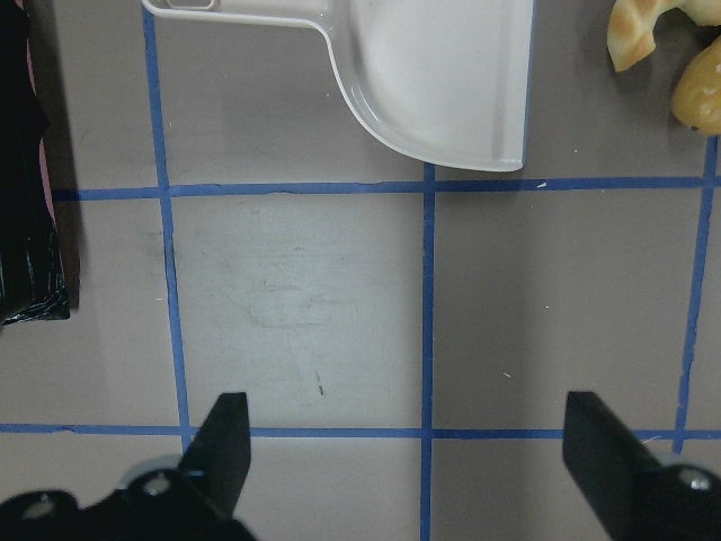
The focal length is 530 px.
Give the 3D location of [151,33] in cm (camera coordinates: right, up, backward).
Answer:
(-18.5, 20.0, -44.6)

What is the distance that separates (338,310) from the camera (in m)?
0.487

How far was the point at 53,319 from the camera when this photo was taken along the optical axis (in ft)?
1.593

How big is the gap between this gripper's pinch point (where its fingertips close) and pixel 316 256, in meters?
0.328

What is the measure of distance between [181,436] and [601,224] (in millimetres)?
443

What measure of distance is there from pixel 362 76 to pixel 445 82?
0.230ft

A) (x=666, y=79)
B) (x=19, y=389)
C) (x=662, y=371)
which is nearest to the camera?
(x=666, y=79)

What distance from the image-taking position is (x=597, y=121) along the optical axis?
1.459 ft

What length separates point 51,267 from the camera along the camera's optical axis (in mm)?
463

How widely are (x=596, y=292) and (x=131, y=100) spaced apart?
444 mm

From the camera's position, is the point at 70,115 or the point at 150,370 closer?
the point at 70,115

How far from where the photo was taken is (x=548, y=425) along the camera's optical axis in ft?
1.644

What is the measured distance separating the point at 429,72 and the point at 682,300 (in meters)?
0.301

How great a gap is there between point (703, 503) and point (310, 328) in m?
0.419

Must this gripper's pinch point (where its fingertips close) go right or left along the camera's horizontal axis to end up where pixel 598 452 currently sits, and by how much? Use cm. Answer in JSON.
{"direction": "right", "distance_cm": 4.2}

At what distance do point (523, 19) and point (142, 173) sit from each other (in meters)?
0.350

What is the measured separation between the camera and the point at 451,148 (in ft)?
1.475

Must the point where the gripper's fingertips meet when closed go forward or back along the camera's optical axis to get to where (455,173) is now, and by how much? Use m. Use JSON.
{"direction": "forward", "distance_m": 0.299}

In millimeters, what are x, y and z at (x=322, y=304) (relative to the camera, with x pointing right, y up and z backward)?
(-43, -33, -487)

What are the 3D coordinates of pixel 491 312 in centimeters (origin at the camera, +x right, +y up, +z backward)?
(11.1, -4.0, -48.1)

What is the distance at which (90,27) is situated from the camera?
1.468ft

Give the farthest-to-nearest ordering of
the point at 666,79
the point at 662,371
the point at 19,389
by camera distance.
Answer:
the point at 19,389 → the point at 662,371 → the point at 666,79

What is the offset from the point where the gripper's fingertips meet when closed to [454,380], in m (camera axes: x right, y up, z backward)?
(0.068, -0.066, -0.337)

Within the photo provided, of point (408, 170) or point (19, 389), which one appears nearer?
point (408, 170)

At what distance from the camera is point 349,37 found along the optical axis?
43.7 cm

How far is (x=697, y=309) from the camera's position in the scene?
1.552 ft
